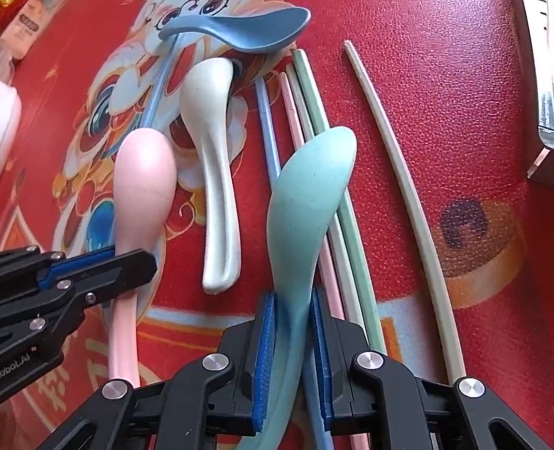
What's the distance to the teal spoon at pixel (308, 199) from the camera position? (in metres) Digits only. 0.108
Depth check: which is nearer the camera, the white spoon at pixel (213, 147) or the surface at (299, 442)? surface at (299, 442)
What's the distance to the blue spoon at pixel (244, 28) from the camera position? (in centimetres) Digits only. 17.7
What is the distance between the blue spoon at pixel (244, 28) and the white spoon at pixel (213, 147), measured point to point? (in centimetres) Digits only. 8.6
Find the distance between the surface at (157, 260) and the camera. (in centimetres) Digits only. 16.8
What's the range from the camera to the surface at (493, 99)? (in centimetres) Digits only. 11.9
